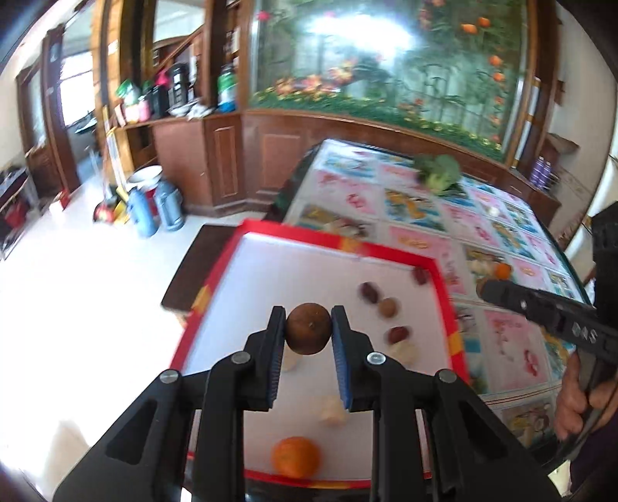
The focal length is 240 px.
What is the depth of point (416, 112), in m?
1.105
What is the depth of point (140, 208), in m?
1.233
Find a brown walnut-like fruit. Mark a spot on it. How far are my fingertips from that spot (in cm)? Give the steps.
Where the fingertips would meet: pixel (305, 316), depth ≈ 13.1 cm
Brown walnut-like fruit: pixel (308, 324), depth ≈ 10.0 cm
Ahead = object depth - fingertip depth = 10.0 - 13.1 = -3.1 cm
Right of the fingertips ≈ 0.1 cm
Down from the fingertips ≈ -0.4 cm
Distance = sqrt(ahead^2 + right^2 + down^2) = sqrt((-3.1)^2 + 0.1^2 + (-0.4)^2) = 3.1 cm
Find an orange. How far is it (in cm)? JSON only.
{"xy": [294, 457], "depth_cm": 11.2}
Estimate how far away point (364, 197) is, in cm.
43.6
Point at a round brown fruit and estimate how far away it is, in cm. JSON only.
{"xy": [389, 306], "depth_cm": 22.9}
